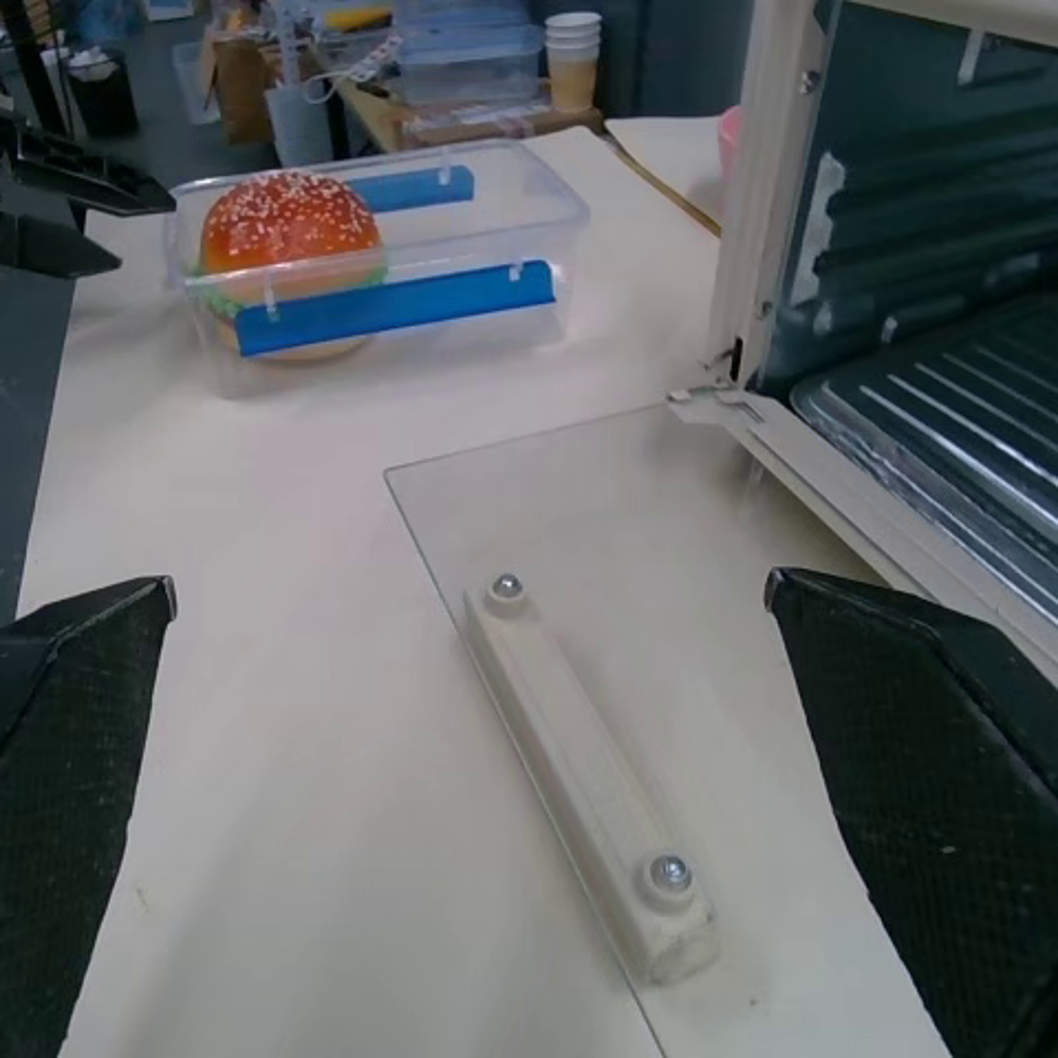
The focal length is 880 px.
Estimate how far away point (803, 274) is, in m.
0.314
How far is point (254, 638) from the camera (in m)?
0.302
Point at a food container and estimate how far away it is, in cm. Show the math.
Position in the image: (510, 287)
Edge pixels: (186, 293), (574, 240)
Apparent size = √((574 - 186)² + (293 - 240)²) = 392 px
Real size ≈ 18.0 cm
Depth = focal length × real size / apparent size = 880 × 18.0 / 392 = 40.4 cm
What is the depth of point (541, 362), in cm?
43.1
